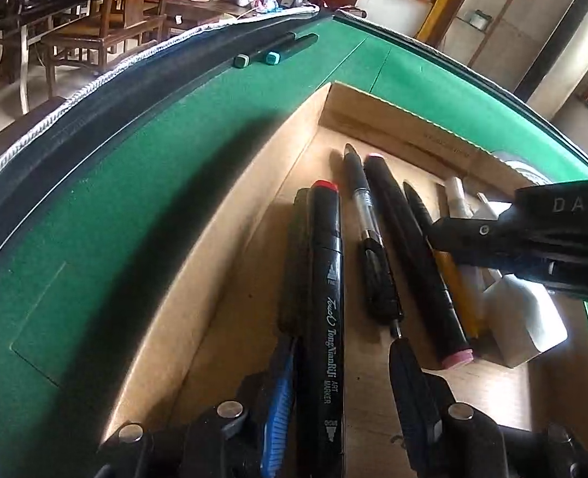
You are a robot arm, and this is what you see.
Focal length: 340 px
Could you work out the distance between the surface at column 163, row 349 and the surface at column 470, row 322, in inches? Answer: Straight line: 5.4 in.
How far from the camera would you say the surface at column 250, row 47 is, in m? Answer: That's 0.309 m.
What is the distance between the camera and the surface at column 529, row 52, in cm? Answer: The surface at column 529, row 52 sits about 158.5 cm away.
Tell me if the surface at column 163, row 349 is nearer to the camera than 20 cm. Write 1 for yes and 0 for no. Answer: 1
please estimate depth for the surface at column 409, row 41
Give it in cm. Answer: It's 58.9 cm away.
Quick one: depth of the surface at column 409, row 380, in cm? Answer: The surface at column 409, row 380 sits about 8.5 cm away.
